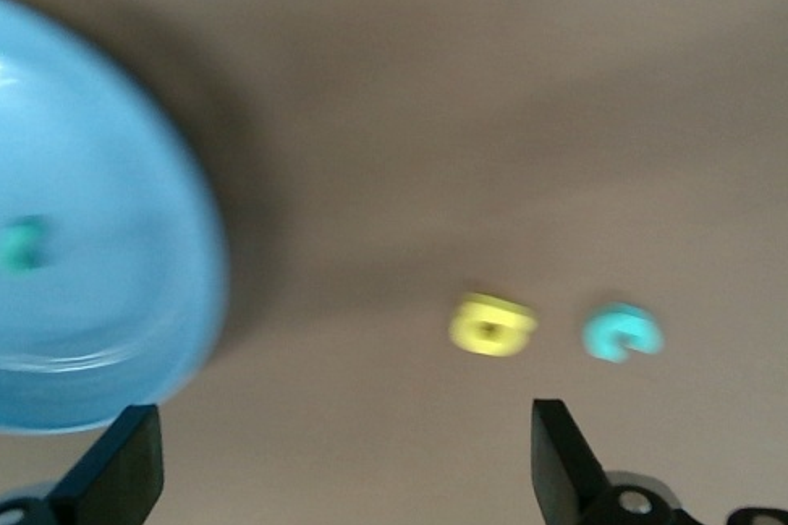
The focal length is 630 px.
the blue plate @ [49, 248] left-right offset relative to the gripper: Left by 0.130 m
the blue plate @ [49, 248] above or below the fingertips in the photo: Above
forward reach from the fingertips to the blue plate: 0.094 m
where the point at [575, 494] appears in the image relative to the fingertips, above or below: Below
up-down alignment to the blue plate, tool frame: Up by 0.025 m
